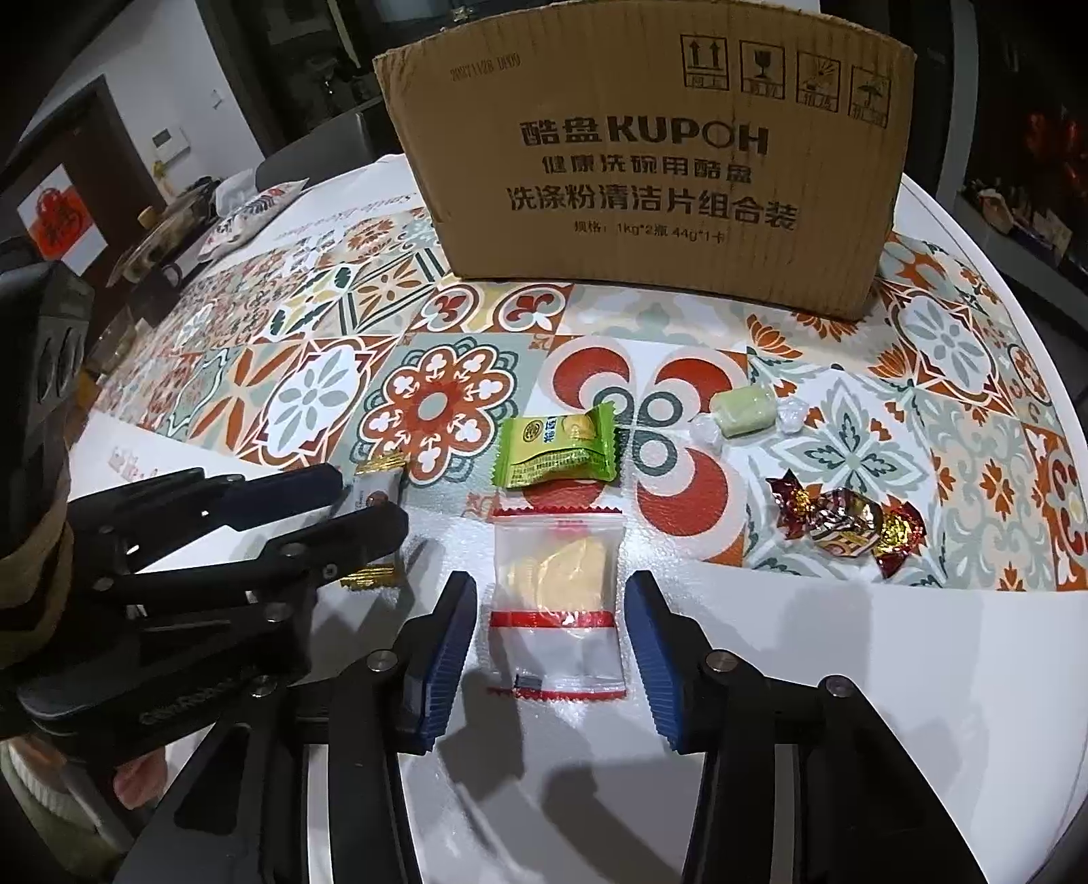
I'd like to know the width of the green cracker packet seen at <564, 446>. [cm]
Approximately 2.4 centimetres.
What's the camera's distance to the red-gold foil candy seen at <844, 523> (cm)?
Approximately 10.7 centimetres.
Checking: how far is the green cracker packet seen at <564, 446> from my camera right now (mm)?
Approximately 147 millimetres.
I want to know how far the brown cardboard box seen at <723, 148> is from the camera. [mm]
Approximately 120 millimetres.
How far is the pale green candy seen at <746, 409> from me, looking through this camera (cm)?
Approximately 14.5 centimetres.
